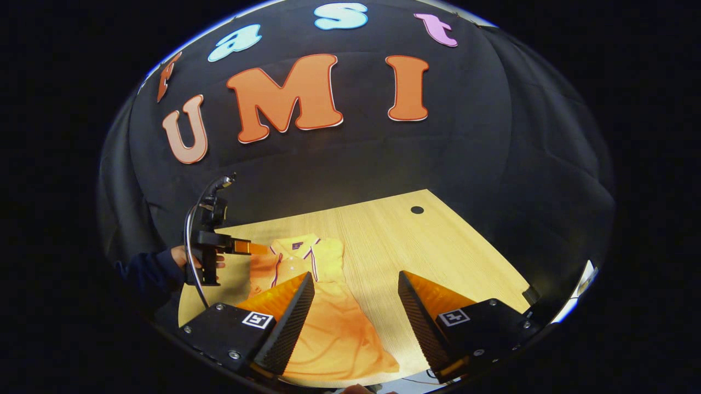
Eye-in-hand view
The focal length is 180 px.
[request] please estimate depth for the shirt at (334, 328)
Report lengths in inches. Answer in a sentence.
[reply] The estimated depth of the shirt at (334, 328) from the camera is 10.8 inches.
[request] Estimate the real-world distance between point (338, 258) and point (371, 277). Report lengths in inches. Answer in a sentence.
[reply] From point (338, 258) to point (371, 277) it is 4.4 inches.
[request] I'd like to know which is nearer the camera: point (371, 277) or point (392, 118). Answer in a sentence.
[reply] Between point (371, 277) and point (392, 118), the one that comes first in depth is point (371, 277).
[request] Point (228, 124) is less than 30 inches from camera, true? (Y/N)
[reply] Y
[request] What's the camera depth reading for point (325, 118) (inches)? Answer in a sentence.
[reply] The camera sees point (325, 118) at a depth of 18.5 inches.
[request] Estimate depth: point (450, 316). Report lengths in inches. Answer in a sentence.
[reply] Seen from the camera, point (450, 316) lies at a depth of 2.5 inches.
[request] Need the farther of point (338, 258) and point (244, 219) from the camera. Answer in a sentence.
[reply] Of point (338, 258) and point (244, 219), the more distant from the viewpoint is point (244, 219).
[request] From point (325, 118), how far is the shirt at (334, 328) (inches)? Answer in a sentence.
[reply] Point (325, 118) and the shirt at (334, 328) sit about 24.3 inches from each other.
